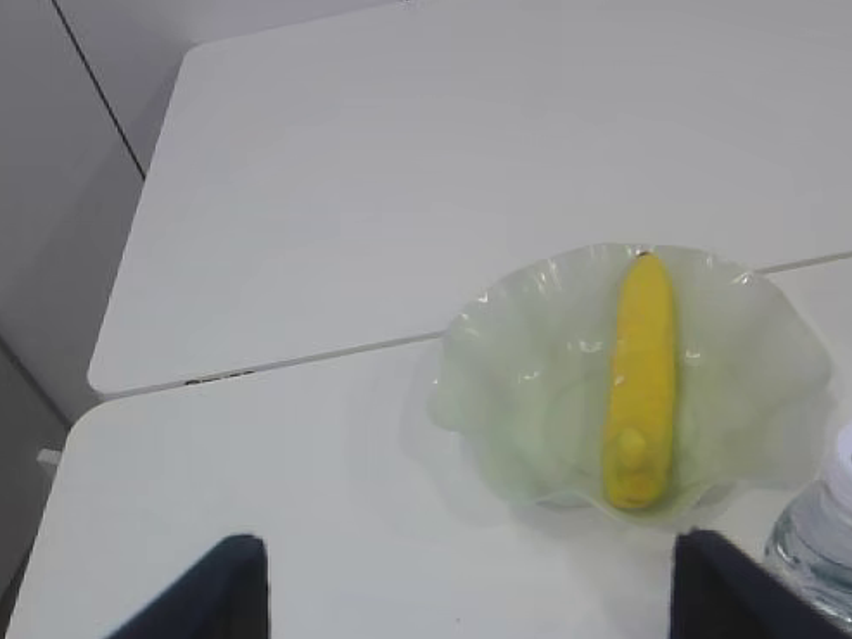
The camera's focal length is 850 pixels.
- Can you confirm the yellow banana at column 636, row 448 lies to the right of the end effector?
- Yes
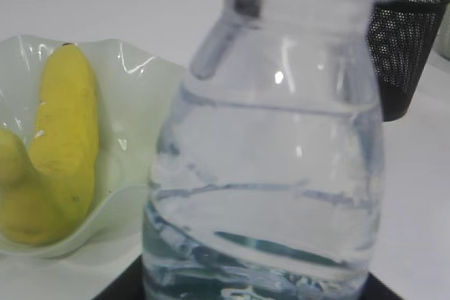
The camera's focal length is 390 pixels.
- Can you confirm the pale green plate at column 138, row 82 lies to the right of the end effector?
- No
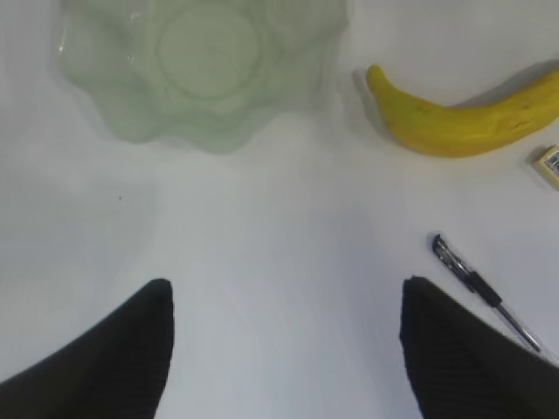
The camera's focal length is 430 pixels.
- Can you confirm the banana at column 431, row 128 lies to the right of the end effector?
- Yes
